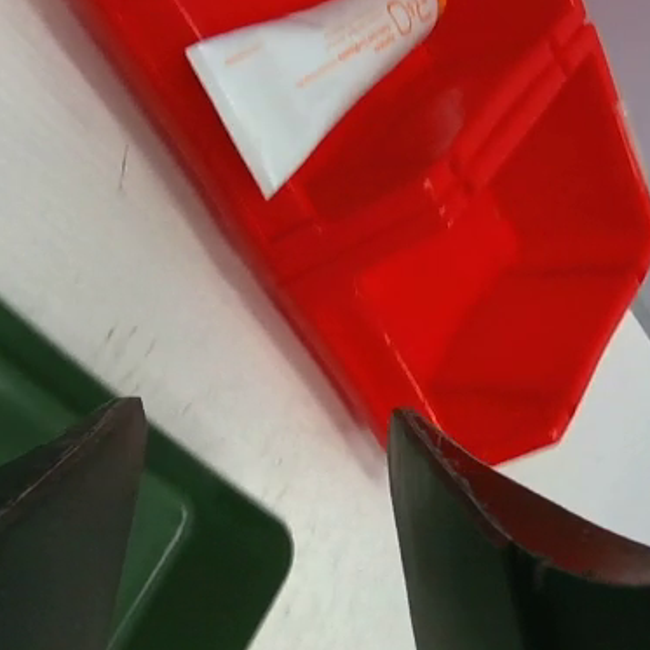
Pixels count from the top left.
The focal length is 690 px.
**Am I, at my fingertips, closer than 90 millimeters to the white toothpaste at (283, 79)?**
nope

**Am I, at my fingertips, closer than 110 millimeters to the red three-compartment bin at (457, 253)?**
nope

